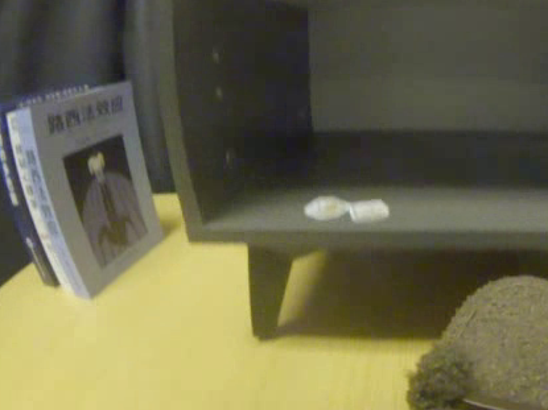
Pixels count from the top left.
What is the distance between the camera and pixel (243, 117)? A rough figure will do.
36 centimeters from the camera.
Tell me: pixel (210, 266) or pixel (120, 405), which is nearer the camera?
Pixel (120, 405).
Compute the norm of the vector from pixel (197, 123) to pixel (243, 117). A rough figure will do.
Roughly 7 centimeters.
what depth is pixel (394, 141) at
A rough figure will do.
It's 48 centimeters away.
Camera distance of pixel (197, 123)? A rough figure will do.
Maybe 30 centimeters.
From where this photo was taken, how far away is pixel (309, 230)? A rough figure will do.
28 centimeters or so.
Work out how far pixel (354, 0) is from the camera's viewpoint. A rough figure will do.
About 44 centimeters from the camera.
